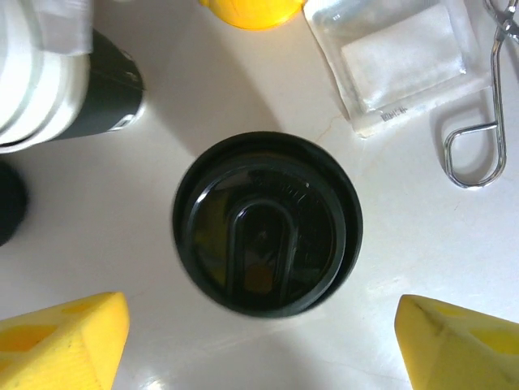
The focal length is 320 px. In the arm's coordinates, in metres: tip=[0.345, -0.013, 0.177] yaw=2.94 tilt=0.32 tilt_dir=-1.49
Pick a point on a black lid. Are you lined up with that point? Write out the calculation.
Black lid: pixel (268, 218)
Going straight down, the gripper lands at: (271, 258)
Error right in the image ≈ -0.001 m
Error up in the image ≈ 0.017 m
Image right, in the arm's axes = (cos(yaw), sin(yaw)) = (cos(2.94), sin(2.94)) = (-0.980, 0.200)
Image up, in the arm's axes = (-sin(yaw), cos(yaw)) = (-0.200, -0.980)
Move = error right · image right + error up · image up = -0.001 · (-0.980, 0.200) + 0.017 · (-0.200, -0.980) = (-0.002, -0.017) m
Target = tip + move = (0.345, -0.013) + (-0.002, -0.017) = (0.343, -0.030) m
Distance to move = √((-0.002)² + (-0.017)²) = 0.017 m
Lined up (within 0.02 m)? 0.017 < 0.02, so yes
